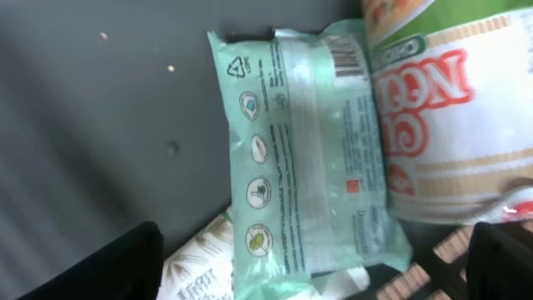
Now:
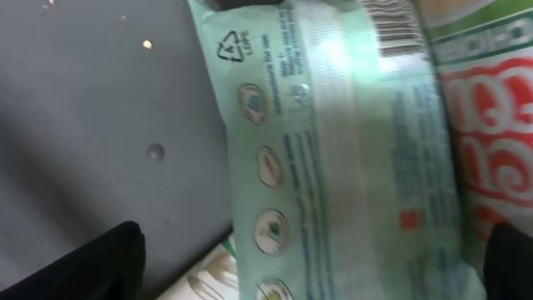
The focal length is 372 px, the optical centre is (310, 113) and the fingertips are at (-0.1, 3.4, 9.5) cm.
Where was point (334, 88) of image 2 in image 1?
[304, 95]
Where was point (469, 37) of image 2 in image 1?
[387, 51]
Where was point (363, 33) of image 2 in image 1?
[325, 61]
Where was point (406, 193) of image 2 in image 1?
[351, 167]
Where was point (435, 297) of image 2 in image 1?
[370, 241]
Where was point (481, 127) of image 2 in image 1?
[391, 108]
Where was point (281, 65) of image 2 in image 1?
[270, 80]
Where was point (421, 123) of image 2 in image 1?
[361, 121]
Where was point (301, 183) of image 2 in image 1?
[280, 157]
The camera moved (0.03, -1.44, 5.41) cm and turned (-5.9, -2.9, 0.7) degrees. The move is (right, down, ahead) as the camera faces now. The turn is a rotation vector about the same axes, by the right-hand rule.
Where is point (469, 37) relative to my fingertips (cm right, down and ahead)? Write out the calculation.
In image 1: (387, 51)
Lens distortion: small
Corrected for the turn = (387, 51) rotated by (5.9, 2.9, -0.7) degrees = (408, 9)
Disparity in x = 408 - 469 = -61 px
Pixels from centre = 408 - 310 = 98 px
Depth = (focal length * move right - pixels from centre * move ahead) / disparity = (372 * 0.03 - 98 * 5.41) / (-61) = (11.16 - 530.18) / (-61) = -519.02 / (-61) = 8.5 cm
Right of the camera = (x - centre x) * depth / focal length = (469 - 310) * 8.5 / 372 = 3.6 cm
Down from the camera = (y - centre y) * depth / focal length = (37 - 113) * 8.5 / 372 = -1.7 cm
Offset = (right, down, depth) - fingertips = (3.6, -1.7, 8.5) - (-0.1, 3.4, 9.5) = (3.7, -5.1, -1.0) cm
Would the fingertips close on that exact spot? no
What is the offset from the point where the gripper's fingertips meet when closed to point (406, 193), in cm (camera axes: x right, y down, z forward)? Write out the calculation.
In image 1: (351, 167)
Lens distortion: small
Corrected for the turn = (351, 167) rotated by (5.9, 2.9, -0.7) degrees = (370, 128)
Disparity in y = 128 - 193 = -65 px
Pixels from centre = 128 - 113 = 15 px
Depth = (focal length * move down - pixels from centre * move ahead) / disparity = (372 * (-1.44) - 15 * 5.41) / (-65) = (-535.68 - 81.15) / (-65) = -616.83 / (-65) = 9.5 cm
Right of the camera = (x - centre x) * depth / focal length = (406 - 310) * 9.5 / 372 = 2.5 cm
Down from the camera = (y - centre y) * depth / focal length = (193 - 113) * 9.5 / 372 = 2.0 cm
Offset = (right, down, depth) - fingertips = (2.5, 2.0, 9.5) - (-0.1, 3.4, 9.5) = (2.6, -1.4, 0.0) cm
Would the fingertips close on that exact spot? maybe
